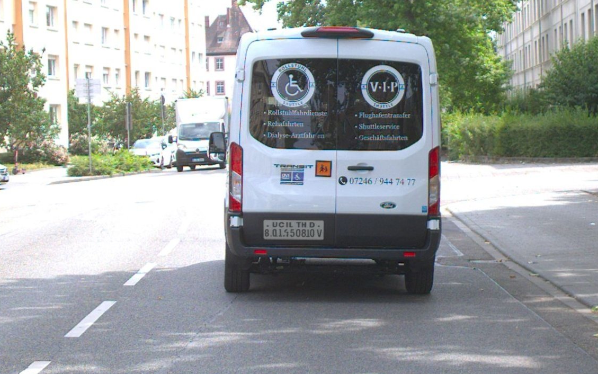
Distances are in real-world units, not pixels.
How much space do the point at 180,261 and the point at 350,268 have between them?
4.02 metres

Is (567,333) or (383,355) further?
(567,333)

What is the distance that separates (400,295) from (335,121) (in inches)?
83.0

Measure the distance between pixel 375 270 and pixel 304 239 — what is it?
1.34 m

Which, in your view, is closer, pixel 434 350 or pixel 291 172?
pixel 434 350

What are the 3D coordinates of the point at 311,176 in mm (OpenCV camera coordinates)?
(113, -92, 15932)

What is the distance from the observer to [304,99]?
16.0 m

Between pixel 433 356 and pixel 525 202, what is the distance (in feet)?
63.3

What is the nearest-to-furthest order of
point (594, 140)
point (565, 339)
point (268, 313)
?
point (565, 339) < point (268, 313) < point (594, 140)

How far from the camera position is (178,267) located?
20.3 meters

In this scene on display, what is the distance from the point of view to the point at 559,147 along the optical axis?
55028 mm

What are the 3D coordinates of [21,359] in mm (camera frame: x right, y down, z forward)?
(-1898, 1169, 12405)

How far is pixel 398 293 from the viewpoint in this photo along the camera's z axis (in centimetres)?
1720

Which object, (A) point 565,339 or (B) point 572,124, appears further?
(B) point 572,124

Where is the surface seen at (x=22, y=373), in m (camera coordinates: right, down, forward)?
(-1.78, 1.20, 11.71)

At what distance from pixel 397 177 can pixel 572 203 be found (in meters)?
15.5

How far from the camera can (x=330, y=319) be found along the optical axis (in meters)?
14.9

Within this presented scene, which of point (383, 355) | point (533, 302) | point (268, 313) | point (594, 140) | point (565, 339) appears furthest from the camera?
point (594, 140)

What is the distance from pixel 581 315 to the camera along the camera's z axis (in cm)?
1542

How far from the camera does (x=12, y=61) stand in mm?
79222

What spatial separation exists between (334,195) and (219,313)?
1.52 metres

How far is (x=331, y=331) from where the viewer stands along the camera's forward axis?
14.0m

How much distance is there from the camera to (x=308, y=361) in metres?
12.4
